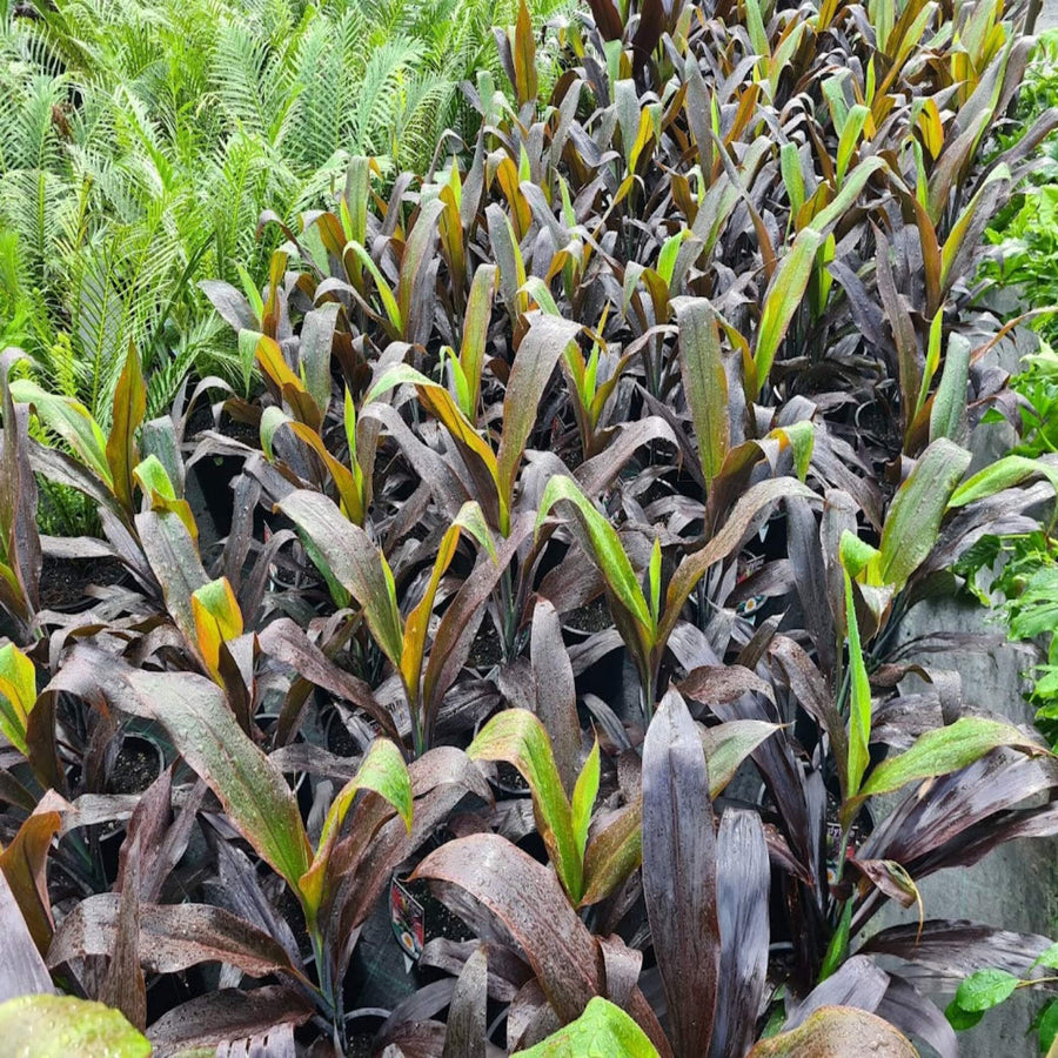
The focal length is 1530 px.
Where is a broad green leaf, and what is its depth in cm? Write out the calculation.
Pixel: (527, 395)
Edge pixels: (503, 534), (550, 317)
Span in the image = √((550 - 503)² + (534 - 317)²) = 222 px
Real span ≈ 30.7 cm
Depth = focal length · real span / span in the image = 1530 · 30.7 / 222 = 211.6 cm
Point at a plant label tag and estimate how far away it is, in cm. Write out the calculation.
Pixel: (406, 918)
Edge pixels: (395, 875), (416, 959)
Span in the image = √((416 - 395)² + (959 - 875)²) = 87 px
Real span ≈ 10.7 cm
Depth = focal length · real span / span in the image = 1530 · 10.7 / 87 = 188.2 cm
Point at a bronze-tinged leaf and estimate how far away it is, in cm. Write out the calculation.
Pixel: (171, 937)
Edge pixels: (60, 925), (288, 956)
Span in the image = √((288 - 60)² + (956 - 925)²) = 230 px
Real span ≈ 24.8 cm
Depth = focal length · real span / span in the image = 1530 · 24.8 / 230 = 165.0 cm
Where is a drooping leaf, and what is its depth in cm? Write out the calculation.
Pixel: (207, 750)
Edge pixels: (87, 649), (310, 851)
Span in the image = √((310 - 87)² + (851 - 649)²) = 301 px
Real span ≈ 32.3 cm
Depth = focal length · real span / span in the image = 1530 · 32.3 / 301 = 164.2 cm
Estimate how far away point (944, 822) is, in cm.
180.0
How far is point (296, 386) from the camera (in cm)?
237.3
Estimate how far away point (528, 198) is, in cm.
286.5
